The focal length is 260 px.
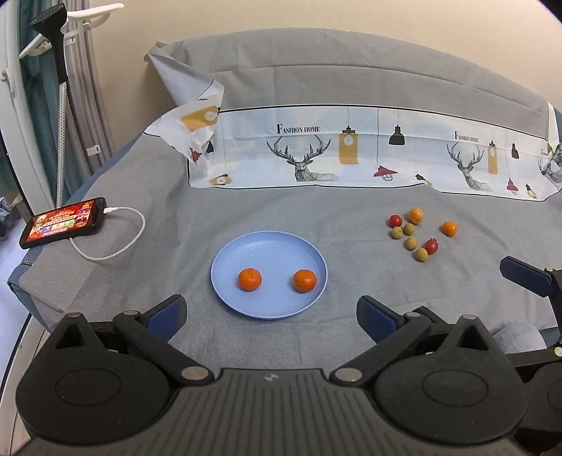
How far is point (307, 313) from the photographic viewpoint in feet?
1.304

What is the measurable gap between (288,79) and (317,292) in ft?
1.942

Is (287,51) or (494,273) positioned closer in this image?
(494,273)

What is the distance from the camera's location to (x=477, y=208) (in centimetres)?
60.4

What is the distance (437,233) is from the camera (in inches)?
21.04

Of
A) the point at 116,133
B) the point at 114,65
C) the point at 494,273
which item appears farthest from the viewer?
the point at 116,133

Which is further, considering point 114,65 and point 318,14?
point 114,65

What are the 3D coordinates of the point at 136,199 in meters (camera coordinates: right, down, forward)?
(-0.236, -0.060, 0.404)

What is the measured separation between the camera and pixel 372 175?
2.366 feet

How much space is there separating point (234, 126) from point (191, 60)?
0.253 meters

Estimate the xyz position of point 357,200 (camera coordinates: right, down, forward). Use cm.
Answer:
(21.1, -8.6, 63.3)

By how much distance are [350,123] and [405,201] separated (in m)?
0.288

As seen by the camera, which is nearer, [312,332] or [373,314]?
[373,314]

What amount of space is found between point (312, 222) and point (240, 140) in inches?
14.10

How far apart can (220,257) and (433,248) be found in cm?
43.4

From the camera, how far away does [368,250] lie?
503 mm

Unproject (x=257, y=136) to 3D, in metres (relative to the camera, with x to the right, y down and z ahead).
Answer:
(-0.047, -0.291, 0.740)

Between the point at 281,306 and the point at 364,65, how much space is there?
70.2 cm

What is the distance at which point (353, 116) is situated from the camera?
0.704m

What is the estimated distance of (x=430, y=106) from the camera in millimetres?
660

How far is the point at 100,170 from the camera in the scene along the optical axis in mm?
452

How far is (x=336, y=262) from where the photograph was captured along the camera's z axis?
0.481 meters

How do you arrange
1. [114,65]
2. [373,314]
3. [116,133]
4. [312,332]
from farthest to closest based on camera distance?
[116,133]
[114,65]
[312,332]
[373,314]
